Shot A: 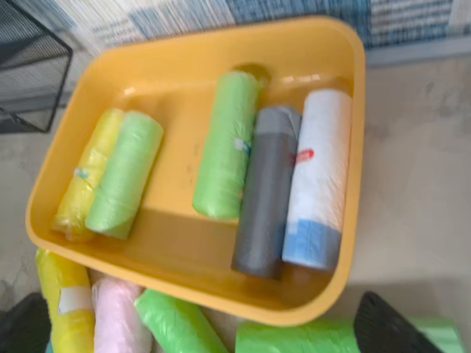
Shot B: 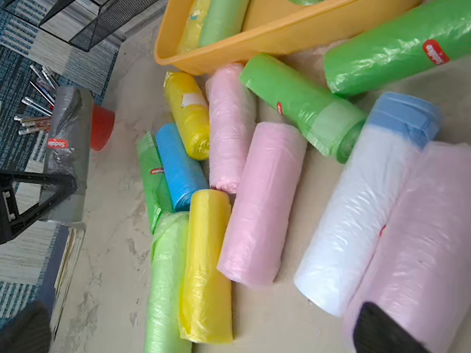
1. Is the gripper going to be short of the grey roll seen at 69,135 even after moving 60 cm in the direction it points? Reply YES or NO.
NO
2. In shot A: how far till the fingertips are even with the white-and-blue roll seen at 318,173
About 16.2 cm
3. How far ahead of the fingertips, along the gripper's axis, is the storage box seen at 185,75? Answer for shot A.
About 34.4 cm
